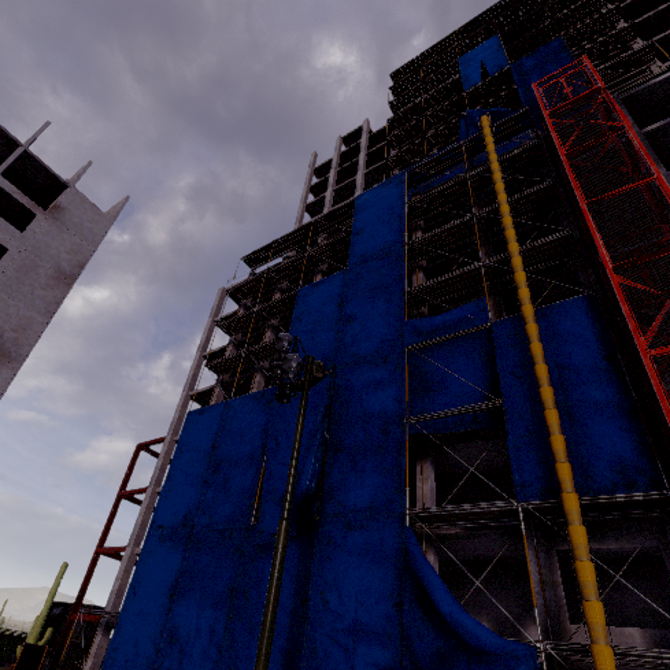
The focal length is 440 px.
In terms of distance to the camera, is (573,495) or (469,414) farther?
(469,414)

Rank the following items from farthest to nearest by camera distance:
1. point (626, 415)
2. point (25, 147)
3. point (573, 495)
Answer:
point (25, 147)
point (626, 415)
point (573, 495)

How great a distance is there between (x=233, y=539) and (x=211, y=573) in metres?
1.79

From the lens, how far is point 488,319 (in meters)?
20.0

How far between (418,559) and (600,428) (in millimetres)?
7435

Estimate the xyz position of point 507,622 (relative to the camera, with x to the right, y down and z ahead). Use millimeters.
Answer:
(6979, 11742, 17690)

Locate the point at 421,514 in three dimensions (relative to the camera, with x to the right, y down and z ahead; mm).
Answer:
(3182, 6733, 16226)

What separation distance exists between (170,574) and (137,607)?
7.86ft

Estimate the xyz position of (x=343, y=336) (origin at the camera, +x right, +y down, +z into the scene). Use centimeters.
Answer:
(40, 16, 2479)

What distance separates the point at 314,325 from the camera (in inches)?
1061

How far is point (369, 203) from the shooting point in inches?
1263

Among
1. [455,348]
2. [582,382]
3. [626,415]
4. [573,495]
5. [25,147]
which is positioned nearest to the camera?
[573,495]

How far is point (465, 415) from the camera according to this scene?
723 inches

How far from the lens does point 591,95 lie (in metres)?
23.9

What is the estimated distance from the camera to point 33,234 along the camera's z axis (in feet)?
103

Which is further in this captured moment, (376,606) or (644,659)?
(376,606)

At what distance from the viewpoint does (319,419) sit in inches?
852

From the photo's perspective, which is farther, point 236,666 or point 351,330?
point 351,330

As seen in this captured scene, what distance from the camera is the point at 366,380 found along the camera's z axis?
21.8 metres

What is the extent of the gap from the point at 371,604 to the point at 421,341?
11428 mm

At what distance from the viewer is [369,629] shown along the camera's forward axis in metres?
14.6

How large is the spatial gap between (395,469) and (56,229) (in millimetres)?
31630

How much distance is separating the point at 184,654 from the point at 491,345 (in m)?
18.9
